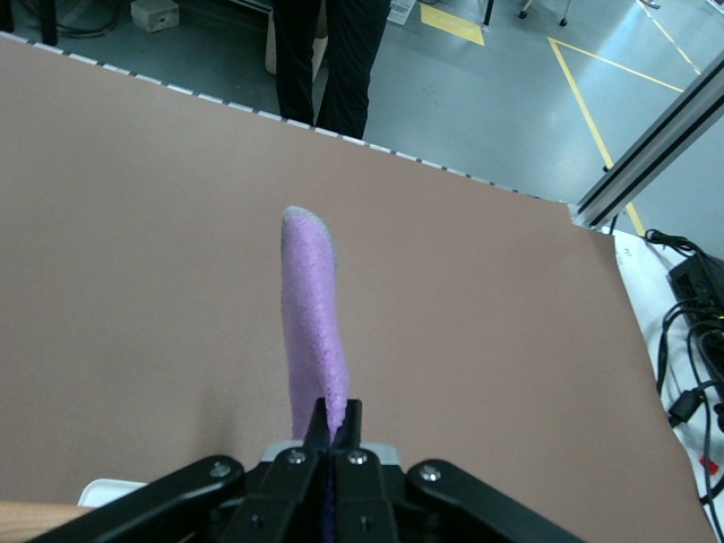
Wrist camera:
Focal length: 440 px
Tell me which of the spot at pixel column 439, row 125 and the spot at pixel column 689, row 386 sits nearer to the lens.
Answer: The spot at pixel column 689, row 386.
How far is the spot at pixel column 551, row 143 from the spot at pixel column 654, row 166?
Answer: About 2174mm.
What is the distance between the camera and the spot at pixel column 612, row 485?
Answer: About 428mm.
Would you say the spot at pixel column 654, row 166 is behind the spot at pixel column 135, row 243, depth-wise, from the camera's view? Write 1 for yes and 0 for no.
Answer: 1
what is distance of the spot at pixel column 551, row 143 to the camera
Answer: About 2558mm.
